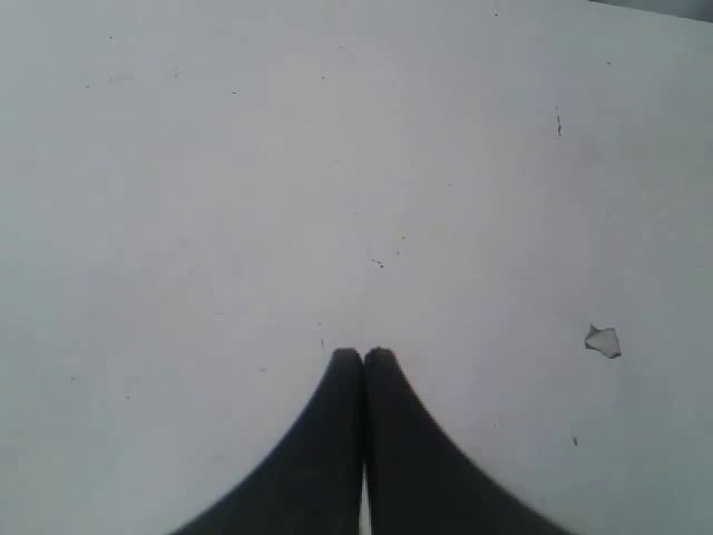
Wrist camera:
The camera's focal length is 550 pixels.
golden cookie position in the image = Can't see any golden cookie.
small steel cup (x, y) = Not in frame.
estimated 3D distance, the surface at (254, 433) to the surface at (155, 265) = 121 millimetres.
range to the surface at (592, 138) = 458 millimetres.
small pale scrap (x, y) = (604, 340)
